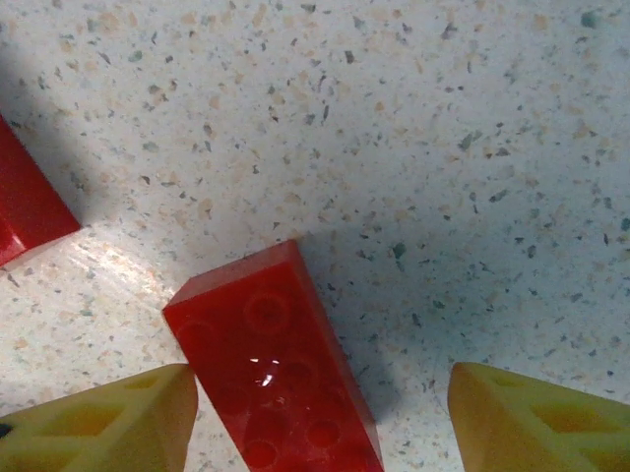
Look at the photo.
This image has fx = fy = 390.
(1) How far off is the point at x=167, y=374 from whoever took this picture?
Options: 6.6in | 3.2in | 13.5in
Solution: 3.2in
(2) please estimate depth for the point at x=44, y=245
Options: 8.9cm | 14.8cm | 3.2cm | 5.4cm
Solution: 8.9cm
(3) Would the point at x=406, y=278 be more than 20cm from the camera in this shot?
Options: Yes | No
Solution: No
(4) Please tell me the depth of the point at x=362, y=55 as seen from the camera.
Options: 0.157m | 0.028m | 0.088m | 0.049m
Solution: 0.088m
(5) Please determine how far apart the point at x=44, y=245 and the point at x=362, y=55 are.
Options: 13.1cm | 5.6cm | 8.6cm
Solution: 8.6cm
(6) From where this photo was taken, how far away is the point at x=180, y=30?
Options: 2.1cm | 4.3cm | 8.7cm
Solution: 8.7cm
